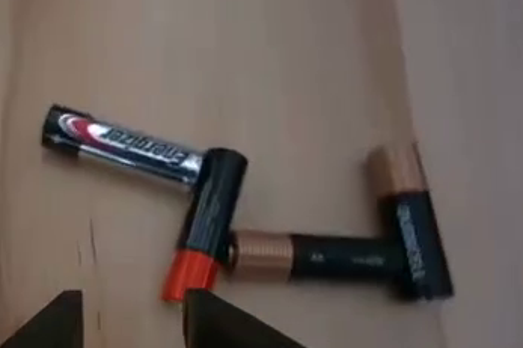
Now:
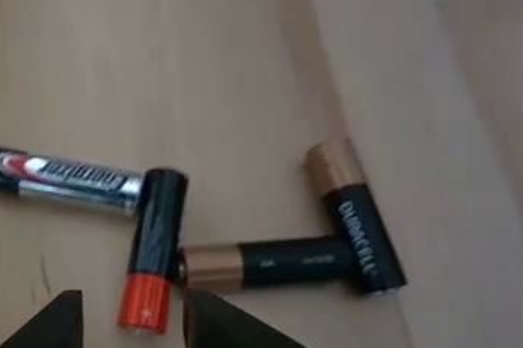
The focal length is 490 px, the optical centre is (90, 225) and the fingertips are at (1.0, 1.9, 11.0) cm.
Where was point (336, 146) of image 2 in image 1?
[401, 151]
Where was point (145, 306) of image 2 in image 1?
[191, 284]
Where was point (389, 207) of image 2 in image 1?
[446, 218]
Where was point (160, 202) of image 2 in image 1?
[218, 182]
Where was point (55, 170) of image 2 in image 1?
[117, 138]
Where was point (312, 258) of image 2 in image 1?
[363, 258]
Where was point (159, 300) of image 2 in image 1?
[204, 279]
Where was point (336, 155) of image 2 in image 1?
[400, 159]
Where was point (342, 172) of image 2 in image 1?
[404, 177]
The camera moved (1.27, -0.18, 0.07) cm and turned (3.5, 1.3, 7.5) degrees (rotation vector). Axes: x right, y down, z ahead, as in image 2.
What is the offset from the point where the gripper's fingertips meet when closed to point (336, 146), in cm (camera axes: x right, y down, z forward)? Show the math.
Same point in image 1: (401, 151)
Lens distortion: small
With the camera's turn undone = (401, 151) rotated by (-3.5, -1.3, -7.5) degrees = (373, 144)
Shift in x = 373 - 336 = 37 px
Pixels from centre = 373 - 90 = 283 px
Depth = (focal length * move right - pixels from centre * move ahead) / shift = (490 * 1.27 - 283 * 0.07) / 37 = (622.3 - 19.81) / 37 = 602.49 / 37 = 16.3 cm
Right of the camera = (x - centre x) * depth / focal length = (336 - 90) * 16.3 / 490 = 8.2 cm
Down from the camera = (y - centre y) * depth / focal length = (146 - 225) * 16.3 / 490 = -2.6 cm
From the fingertips = (right, down, depth) - fingertips = (8.2, -2.6, 16.3) - (1.0, 1.9, 11.0) = (7.2, -4.5, 5.3) cm
Between the fingers? no
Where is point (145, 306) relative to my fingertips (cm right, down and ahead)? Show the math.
Same point in image 1: (191, 284)
Lens distortion: small
With the camera's turn undone = (191, 284) rotated by (-3.5, -1.3, -7.5) degrees = (189, 301)
Shift in x = 189 - 145 = 44 px
Pixels from centre = 189 - 90 = 99 px
Depth = (focal length * move right - pixels from centre * move ahead) / shift = (490 * 1.27 - 99 * 0.07) / 44 = (622.3 - 6.93) / 44 = 615.37 / 44 = 14.0 cm
Right of the camera = (x - centre x) * depth / focal length = (145 - 90) * 14.0 / 490 = 1.6 cm
Down from the camera = (y - centre y) * depth / focal length = (306 - 225) * 14.0 / 490 = 2.3 cm
From the fingertips = (right, down, depth) - fingertips = (1.6, 2.3, 14.0) - (1.0, 1.9, 11.0) = (0.6, 0.4, 3.0) cm
Between the fingers? no
